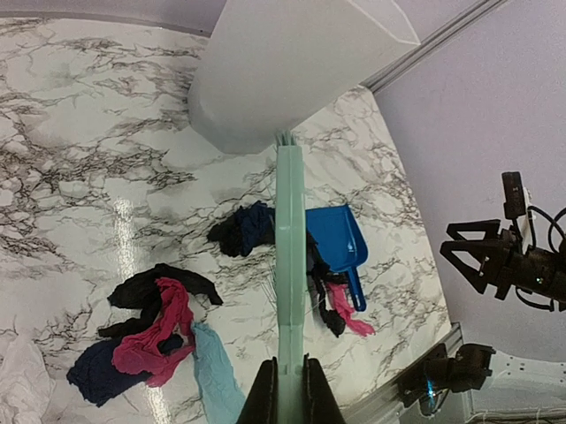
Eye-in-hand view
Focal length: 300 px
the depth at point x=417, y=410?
19.1 inches.
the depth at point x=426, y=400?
19.8 inches.
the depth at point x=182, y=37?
18.3 inches.
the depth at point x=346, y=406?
15.6 inches.
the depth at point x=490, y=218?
24.0 inches.
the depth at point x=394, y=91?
31.7 inches.
